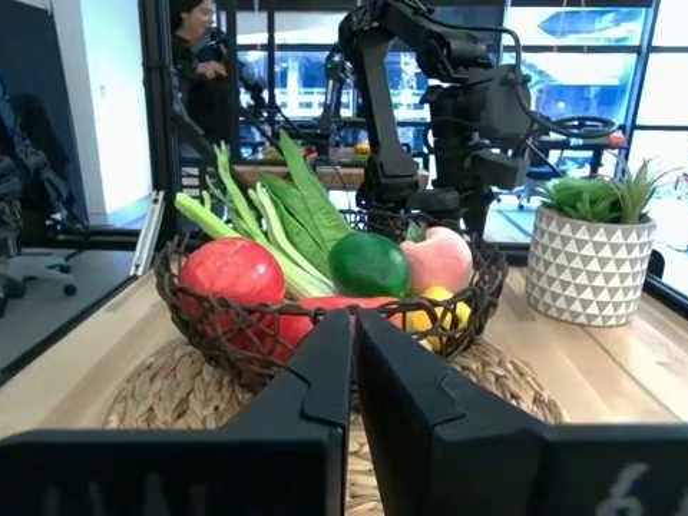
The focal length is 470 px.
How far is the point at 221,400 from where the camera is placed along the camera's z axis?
13.62 inches

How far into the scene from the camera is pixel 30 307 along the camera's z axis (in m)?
0.537

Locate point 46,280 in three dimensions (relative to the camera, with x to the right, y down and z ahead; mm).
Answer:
(-408, 31, 614)

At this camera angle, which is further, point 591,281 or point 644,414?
point 591,281

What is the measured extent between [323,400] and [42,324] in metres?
0.546

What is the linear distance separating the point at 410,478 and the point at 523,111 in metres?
0.543

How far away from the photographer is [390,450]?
7.6 centimetres

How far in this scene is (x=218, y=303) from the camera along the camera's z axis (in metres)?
0.303

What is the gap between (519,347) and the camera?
1.566 ft

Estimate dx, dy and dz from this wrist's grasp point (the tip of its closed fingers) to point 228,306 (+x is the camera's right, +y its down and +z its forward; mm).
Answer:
(-80, 12, 191)

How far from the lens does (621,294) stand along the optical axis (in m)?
0.538

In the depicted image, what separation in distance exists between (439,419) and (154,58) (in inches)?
30.66

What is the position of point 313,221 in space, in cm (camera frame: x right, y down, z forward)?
(-3.3, -3.8, 48.4)

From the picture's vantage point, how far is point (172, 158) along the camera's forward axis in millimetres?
731

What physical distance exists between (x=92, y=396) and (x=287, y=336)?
0.199 meters

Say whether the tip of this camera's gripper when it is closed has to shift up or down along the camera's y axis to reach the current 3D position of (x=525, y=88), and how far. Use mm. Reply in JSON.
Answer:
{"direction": "up", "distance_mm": 210}

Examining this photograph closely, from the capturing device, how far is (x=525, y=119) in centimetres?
54.0

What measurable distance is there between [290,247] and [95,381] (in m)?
0.213

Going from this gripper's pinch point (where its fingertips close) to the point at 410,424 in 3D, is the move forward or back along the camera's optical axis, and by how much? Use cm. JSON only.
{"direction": "back", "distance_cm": 4.4}

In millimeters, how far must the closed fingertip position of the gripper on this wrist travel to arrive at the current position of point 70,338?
452

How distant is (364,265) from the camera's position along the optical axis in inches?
14.93

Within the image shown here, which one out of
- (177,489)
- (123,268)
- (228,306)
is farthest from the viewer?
(123,268)

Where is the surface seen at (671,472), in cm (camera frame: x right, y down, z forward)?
(2.5, 1.6, 3.6)

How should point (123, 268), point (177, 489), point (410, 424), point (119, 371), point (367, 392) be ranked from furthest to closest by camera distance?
point (123, 268)
point (119, 371)
point (367, 392)
point (410, 424)
point (177, 489)

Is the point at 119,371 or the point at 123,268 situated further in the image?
the point at 123,268

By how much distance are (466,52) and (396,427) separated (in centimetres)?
55.1

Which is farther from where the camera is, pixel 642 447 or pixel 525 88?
pixel 525 88
